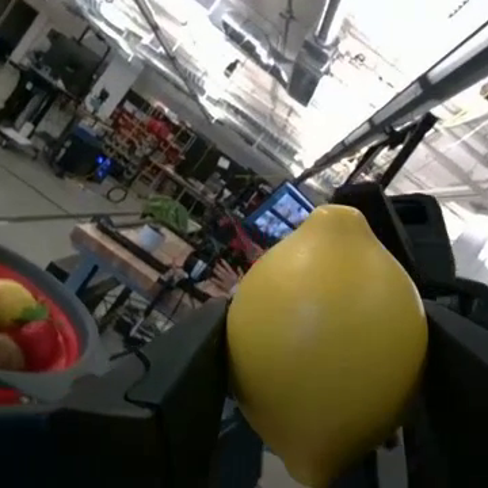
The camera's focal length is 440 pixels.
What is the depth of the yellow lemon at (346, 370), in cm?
9.0
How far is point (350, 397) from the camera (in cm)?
8.4
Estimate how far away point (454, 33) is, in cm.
285.8
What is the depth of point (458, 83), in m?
2.141
